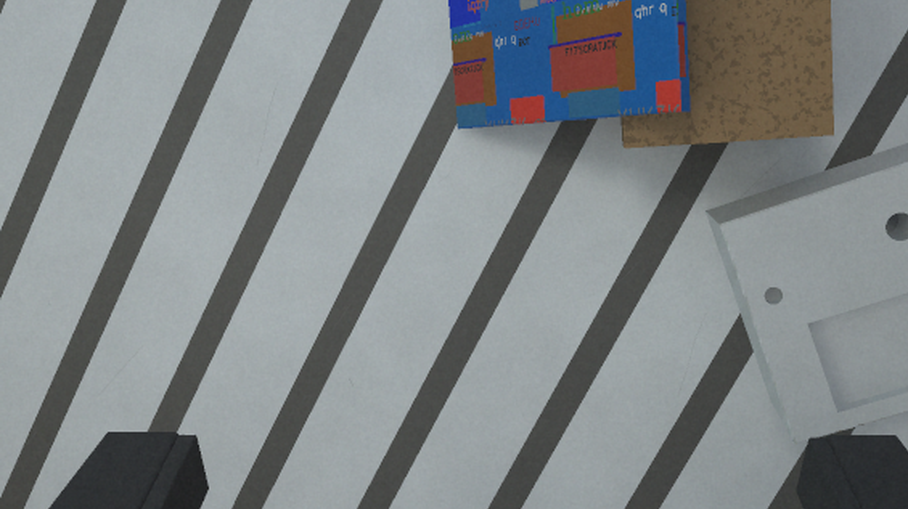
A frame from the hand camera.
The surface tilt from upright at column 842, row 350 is 90°.
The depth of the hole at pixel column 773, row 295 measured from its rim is 0.004 metres.
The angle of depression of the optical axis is 75°.
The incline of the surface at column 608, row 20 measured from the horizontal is 44°.
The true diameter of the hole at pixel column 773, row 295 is 0.005 metres.
